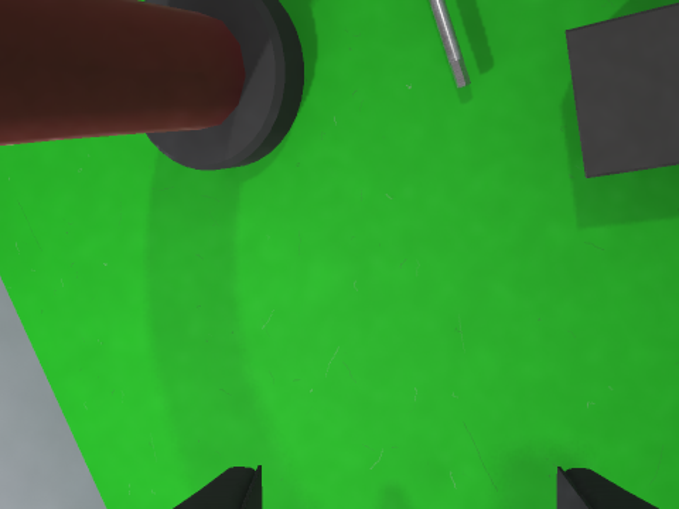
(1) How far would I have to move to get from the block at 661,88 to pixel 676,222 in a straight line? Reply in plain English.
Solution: Somewhere around 68 millimetres.
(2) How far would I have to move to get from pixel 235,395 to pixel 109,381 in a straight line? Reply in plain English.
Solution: Somewhere around 90 millimetres.
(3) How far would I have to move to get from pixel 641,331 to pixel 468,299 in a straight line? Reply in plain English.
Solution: Somewhere around 70 millimetres.
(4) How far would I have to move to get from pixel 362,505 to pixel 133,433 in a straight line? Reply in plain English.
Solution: Somewhere around 148 millimetres.
